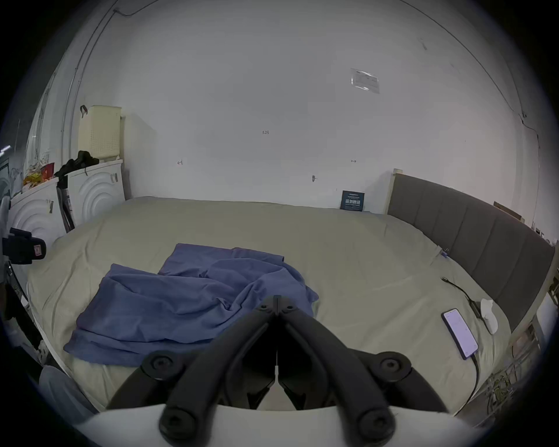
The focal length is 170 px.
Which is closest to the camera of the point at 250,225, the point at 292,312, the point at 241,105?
the point at 292,312

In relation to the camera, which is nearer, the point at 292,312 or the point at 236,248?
the point at 292,312

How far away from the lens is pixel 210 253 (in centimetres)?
47.0

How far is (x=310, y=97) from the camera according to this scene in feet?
2.85

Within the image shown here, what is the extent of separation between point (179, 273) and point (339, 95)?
128.2cm

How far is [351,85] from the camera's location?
81.0 centimetres

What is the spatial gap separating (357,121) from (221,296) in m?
1.22

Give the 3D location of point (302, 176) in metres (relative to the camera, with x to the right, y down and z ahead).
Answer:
(0.154, -0.314, 1.071)

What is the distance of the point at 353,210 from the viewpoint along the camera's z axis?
1.14 m

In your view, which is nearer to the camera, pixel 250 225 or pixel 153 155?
pixel 250 225

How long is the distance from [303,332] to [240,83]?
128.7cm

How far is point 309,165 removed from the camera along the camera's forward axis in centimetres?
104.4

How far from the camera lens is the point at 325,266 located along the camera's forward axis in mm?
471

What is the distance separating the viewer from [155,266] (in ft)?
1.26

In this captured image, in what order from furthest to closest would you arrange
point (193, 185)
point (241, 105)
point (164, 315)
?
point (193, 185)
point (241, 105)
point (164, 315)

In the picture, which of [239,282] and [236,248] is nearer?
[239,282]

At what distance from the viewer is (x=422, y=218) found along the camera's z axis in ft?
2.20

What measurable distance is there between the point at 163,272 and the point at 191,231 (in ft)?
0.88

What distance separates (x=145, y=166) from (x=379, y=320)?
170.3 centimetres

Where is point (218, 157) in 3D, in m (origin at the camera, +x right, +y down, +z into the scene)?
(-0.416, -0.455, 1.032)

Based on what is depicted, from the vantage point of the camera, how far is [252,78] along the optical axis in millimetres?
822

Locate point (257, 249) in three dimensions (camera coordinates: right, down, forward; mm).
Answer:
(-72, 85, 531)

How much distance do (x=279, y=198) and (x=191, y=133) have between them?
80.5cm
